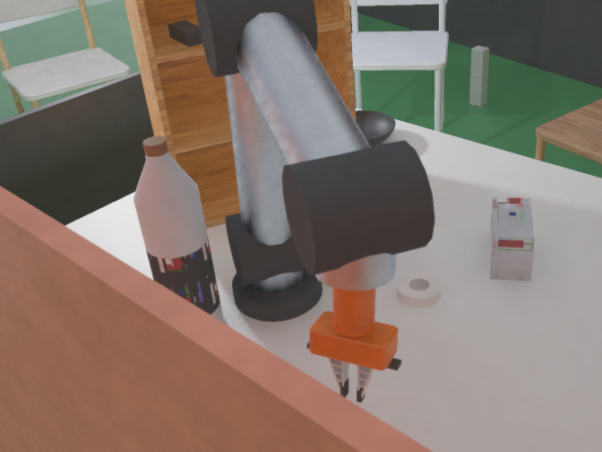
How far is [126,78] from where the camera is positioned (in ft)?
5.43

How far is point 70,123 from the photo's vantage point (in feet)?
5.21

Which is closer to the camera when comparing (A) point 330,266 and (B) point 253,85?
(A) point 330,266

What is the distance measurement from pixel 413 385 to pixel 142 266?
0.54m

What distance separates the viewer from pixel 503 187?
1.36m

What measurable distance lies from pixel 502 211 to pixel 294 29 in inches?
21.31

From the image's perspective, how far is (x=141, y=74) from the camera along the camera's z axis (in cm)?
131.1

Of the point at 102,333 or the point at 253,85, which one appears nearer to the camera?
the point at 102,333

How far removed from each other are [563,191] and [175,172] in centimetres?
77.2

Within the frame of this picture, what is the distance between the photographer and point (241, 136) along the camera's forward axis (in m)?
0.90

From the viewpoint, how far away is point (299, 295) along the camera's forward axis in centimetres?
107.3

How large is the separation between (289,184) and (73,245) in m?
0.24

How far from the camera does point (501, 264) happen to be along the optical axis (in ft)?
3.60

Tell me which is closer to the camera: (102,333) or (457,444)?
(102,333)

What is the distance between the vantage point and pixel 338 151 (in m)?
0.67

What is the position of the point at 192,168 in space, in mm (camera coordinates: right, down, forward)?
(-223, -119, 1461)

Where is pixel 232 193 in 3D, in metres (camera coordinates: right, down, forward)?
(-0.136, -0.065, 1.414)
